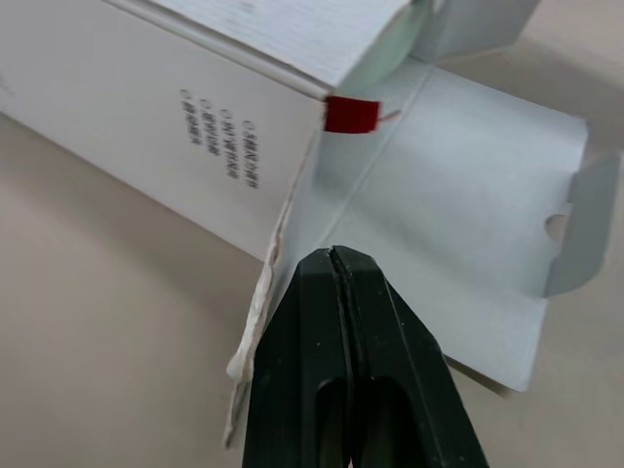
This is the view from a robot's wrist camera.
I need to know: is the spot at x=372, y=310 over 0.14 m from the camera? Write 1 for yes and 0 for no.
0
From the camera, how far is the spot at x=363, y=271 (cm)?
7.4 cm
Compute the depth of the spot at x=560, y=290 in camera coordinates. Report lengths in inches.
5.8 in
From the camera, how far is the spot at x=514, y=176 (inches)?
6.9 in
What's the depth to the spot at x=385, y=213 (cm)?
15.9 cm
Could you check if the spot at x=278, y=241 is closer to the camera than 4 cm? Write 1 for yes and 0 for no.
0
